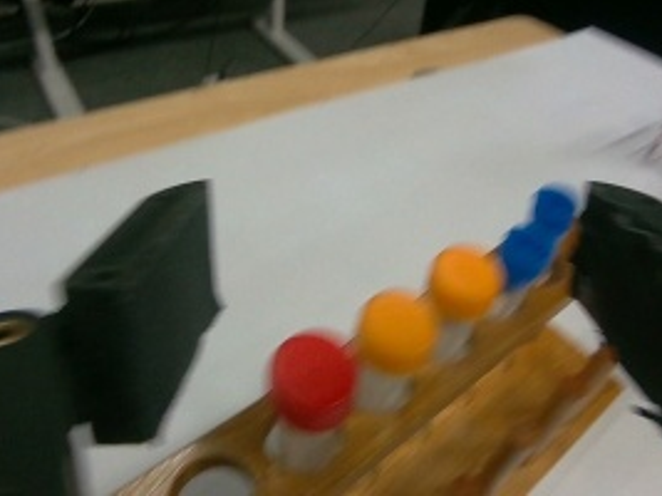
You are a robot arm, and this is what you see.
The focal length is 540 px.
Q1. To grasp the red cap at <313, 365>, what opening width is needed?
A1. That'd be about 19mm.

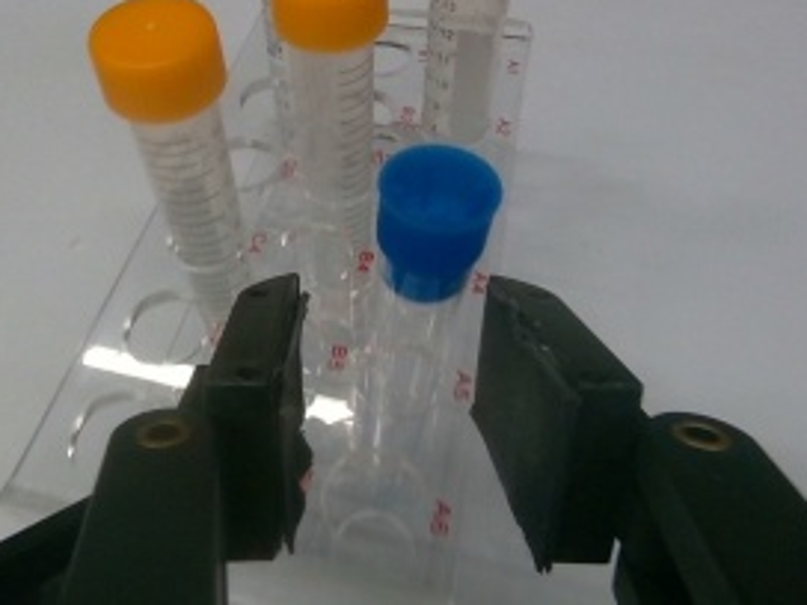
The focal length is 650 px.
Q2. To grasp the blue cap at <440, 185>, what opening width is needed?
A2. That'd be about 15mm.

